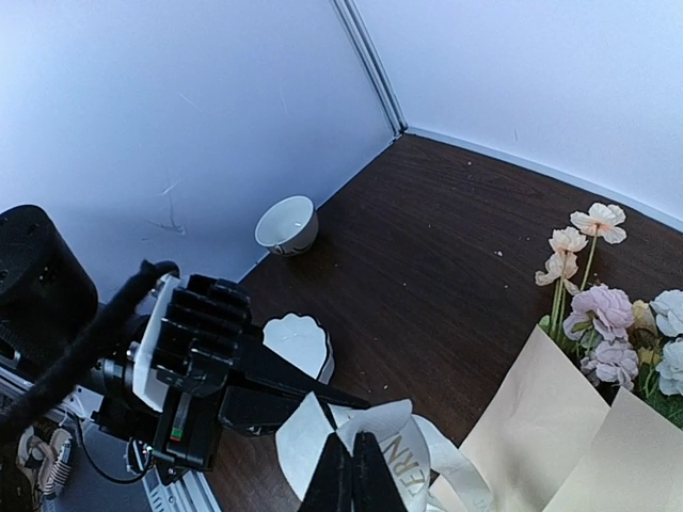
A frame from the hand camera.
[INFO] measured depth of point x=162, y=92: 50.3 cm
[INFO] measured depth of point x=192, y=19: 47.5 cm
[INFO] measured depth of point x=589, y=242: 41.7 cm
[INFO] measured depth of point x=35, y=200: 43.5 cm
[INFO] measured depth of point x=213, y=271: 69.3 cm
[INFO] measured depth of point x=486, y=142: 62.7 cm
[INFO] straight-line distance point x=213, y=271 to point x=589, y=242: 65.9 cm
